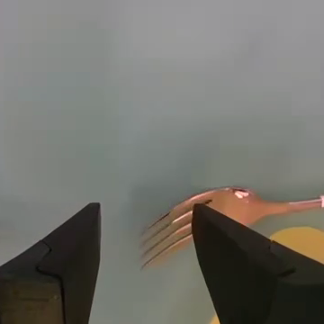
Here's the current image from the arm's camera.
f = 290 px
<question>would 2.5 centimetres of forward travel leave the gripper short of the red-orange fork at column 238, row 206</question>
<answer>No.</answer>
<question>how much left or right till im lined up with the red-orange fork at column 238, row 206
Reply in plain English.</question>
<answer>The horizontal offset in the image from the tool tip to the red-orange fork at column 238, row 206 is 39 millimetres to the right.</answer>
